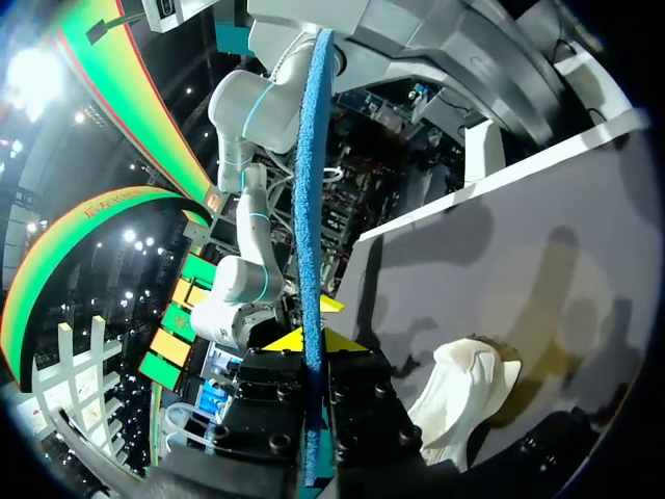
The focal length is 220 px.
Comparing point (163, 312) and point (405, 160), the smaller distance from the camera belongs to point (405, 160).
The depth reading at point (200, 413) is twelve feet.
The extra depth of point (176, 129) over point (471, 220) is nine feet.
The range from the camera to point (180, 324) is sixteen feet.
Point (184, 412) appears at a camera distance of eleven feet.
